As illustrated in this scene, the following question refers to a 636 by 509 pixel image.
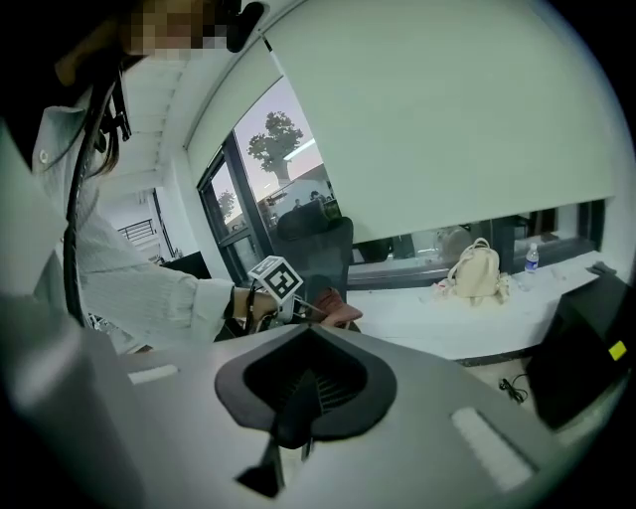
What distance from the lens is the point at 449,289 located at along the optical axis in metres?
0.612

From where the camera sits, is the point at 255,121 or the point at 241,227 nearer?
the point at 255,121

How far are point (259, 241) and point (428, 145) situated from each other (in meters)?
1.382

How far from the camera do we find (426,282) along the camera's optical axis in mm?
768

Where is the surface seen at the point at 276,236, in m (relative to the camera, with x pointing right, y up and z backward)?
(-0.248, 0.098, -0.970)

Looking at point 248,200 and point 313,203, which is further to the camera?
point 248,200

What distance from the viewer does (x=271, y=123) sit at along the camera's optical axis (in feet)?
2.788

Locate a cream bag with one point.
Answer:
(475, 268)

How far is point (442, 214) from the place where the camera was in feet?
1.753

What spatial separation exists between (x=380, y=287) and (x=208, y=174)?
2144mm

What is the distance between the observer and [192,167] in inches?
62.99

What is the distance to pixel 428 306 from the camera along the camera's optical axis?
625mm

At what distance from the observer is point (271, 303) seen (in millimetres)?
294

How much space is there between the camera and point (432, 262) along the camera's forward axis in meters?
0.888

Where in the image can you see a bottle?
[531,258]

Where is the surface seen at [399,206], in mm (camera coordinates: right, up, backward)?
(400, 209, -633)

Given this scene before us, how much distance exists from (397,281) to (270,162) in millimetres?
1217

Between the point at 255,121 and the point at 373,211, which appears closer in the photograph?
the point at 373,211

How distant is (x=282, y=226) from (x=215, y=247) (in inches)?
61.56
